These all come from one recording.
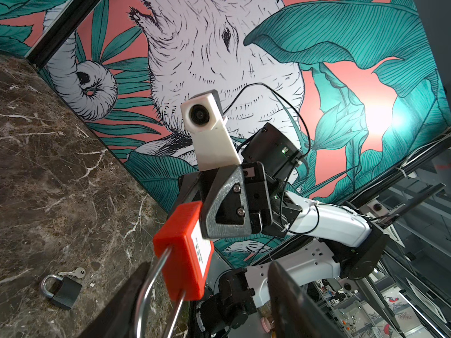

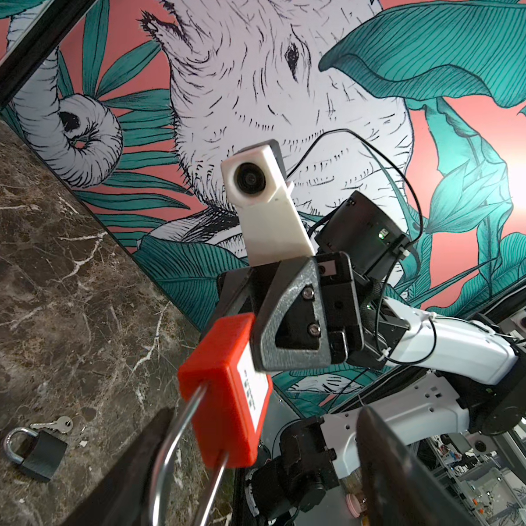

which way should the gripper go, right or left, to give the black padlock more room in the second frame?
right
